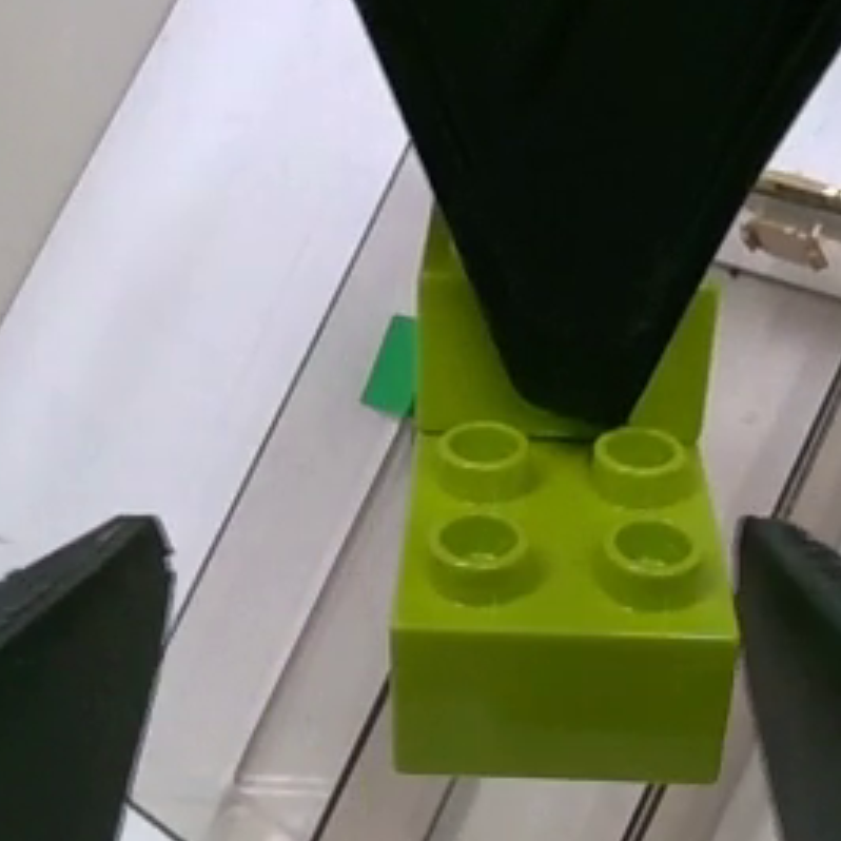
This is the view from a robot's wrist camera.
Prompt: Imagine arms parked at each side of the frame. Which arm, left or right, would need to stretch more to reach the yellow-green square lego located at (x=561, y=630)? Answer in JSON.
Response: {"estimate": "left"}

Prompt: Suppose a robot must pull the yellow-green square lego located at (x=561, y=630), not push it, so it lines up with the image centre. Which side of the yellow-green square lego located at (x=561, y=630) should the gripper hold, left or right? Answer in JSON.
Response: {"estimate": "left"}

